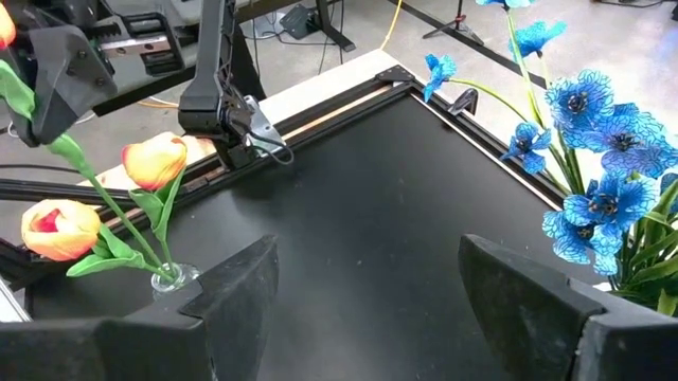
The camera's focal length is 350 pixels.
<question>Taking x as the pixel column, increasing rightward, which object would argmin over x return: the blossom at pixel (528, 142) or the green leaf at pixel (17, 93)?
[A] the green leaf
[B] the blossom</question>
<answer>A</answer>
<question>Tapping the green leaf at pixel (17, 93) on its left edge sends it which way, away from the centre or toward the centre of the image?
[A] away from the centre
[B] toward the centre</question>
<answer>B</answer>
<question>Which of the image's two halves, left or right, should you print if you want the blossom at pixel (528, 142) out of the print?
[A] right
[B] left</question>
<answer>B</answer>
